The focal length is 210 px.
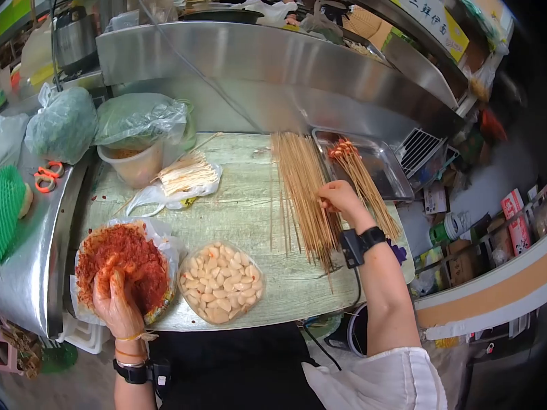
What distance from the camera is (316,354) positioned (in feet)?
2.57

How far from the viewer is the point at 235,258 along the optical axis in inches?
14.50

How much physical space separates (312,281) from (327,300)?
0.06m

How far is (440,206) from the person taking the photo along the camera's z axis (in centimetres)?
193.6

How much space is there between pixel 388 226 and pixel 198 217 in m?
0.49

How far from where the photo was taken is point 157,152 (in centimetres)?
40.0

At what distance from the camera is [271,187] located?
55.9 cm

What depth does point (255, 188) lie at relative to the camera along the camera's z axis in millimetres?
546

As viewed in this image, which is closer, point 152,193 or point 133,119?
point 133,119

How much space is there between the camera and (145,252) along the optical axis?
34.6 cm

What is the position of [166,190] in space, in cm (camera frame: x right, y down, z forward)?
(-24.2, -3.4, 43.5)

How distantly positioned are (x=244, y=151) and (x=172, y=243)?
355mm

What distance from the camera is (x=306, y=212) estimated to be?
538 mm

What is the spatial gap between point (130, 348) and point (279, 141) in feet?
2.15

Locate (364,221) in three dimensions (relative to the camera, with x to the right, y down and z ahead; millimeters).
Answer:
(175, 32, 377)

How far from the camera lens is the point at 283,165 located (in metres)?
0.60

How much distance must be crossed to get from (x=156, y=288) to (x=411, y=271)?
27.99 inches

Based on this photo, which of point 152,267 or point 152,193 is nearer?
point 152,267

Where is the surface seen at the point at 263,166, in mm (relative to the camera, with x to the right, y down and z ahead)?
(-29, -110, 596)

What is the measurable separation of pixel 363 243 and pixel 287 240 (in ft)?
0.63
